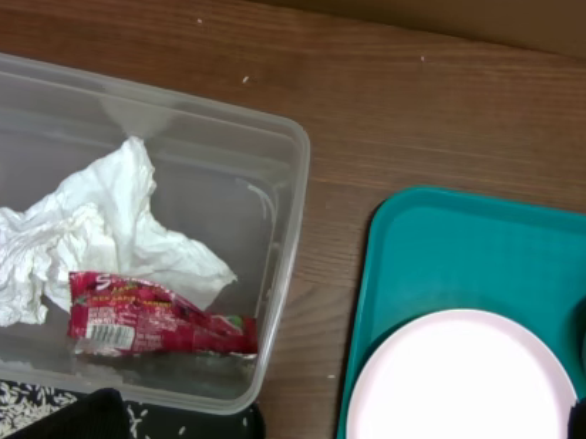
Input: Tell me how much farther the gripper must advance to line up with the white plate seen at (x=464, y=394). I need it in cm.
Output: 21.3 cm
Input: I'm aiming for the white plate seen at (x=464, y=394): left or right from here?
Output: Right
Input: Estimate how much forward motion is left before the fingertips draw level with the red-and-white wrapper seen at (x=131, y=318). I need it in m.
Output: 0.202 m
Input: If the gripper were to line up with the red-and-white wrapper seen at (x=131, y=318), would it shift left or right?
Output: Left
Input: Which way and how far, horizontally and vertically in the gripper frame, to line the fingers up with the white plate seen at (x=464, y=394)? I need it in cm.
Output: 9.3 cm right, 19.5 cm down
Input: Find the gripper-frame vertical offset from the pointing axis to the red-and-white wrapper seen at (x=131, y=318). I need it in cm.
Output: 11.5 cm down
